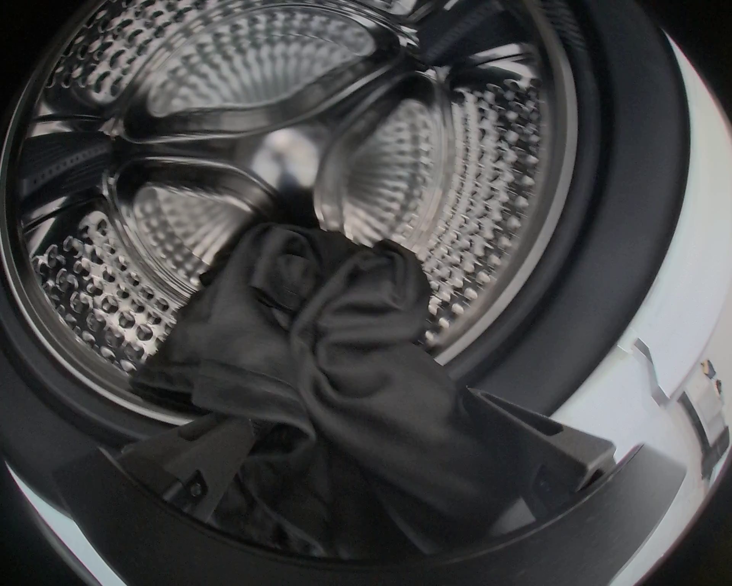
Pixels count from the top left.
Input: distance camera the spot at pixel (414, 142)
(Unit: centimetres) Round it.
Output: 25 centimeters
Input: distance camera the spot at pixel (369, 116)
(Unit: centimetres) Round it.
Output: 19 centimeters
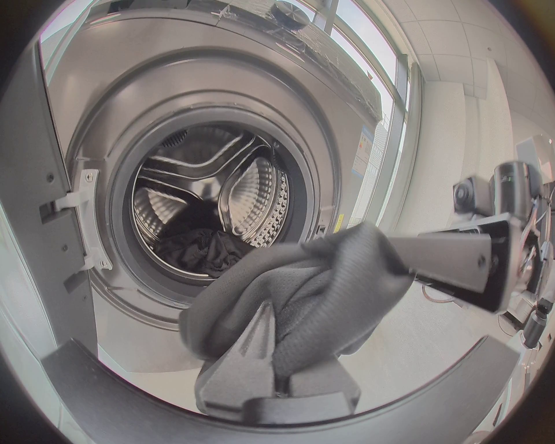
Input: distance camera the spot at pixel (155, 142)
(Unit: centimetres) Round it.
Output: 12 centimeters
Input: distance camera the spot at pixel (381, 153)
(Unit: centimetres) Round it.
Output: 146 centimeters
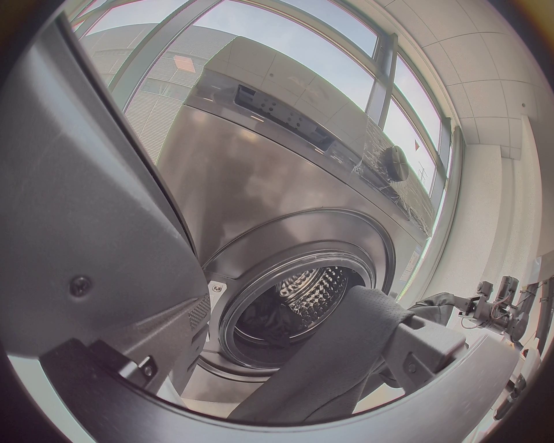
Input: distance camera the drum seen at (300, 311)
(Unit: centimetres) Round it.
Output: 39 centimeters
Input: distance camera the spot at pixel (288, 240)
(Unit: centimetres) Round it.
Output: 18 centimeters
